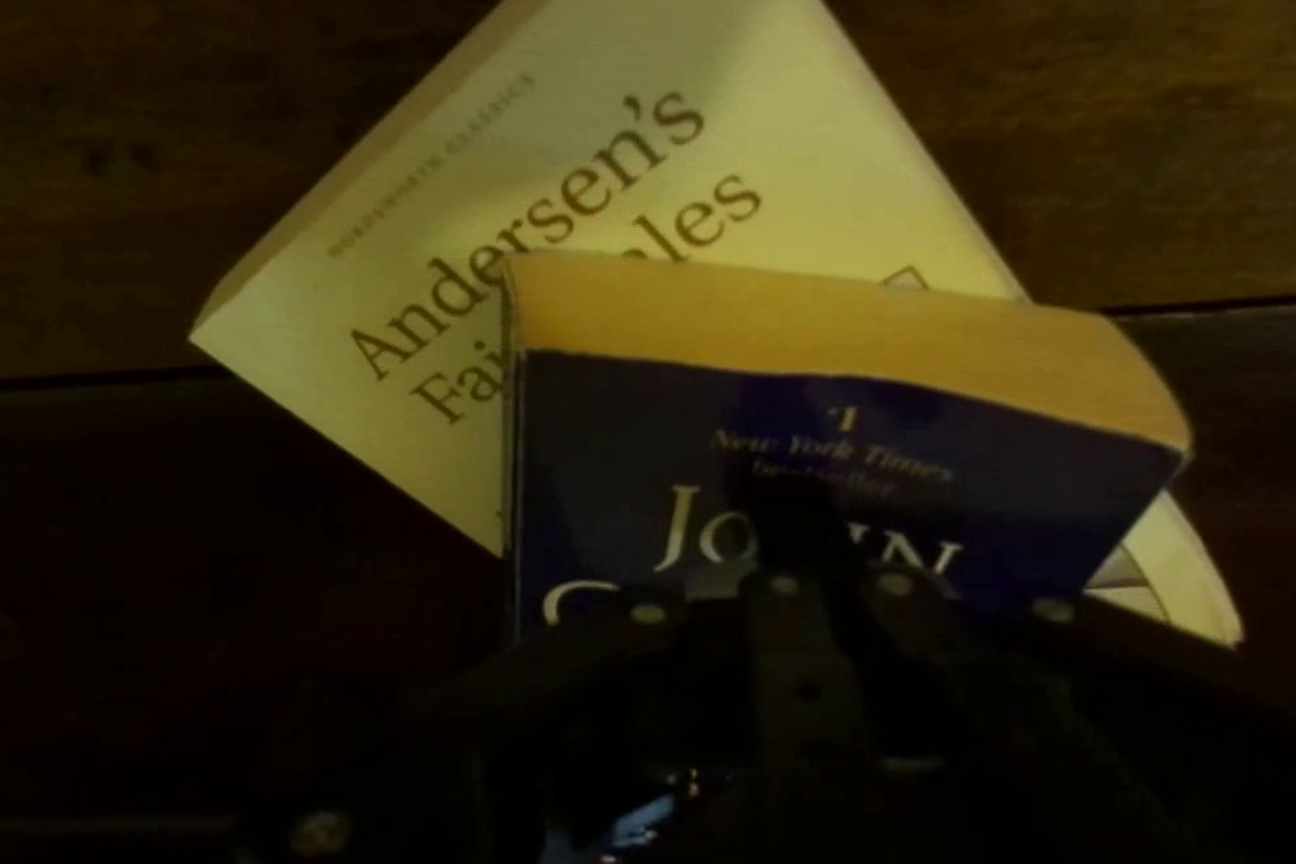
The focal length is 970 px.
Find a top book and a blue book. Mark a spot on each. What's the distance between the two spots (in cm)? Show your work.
Top book: at (653, 117), depth ≈ 15.6 cm
Blue book: at (730, 388), depth ≈ 14.6 cm
Difference in the image plane ≈ 4.5 cm
Depth difference = 15.6 − 14.6 = 1.0 cm
Distance = √(difference in the image plane² + depth difference²) = √(4.5² + 1.0²) = 4.6 cm
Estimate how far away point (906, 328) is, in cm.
15.9
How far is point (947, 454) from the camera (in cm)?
15.1
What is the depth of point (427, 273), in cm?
17.8
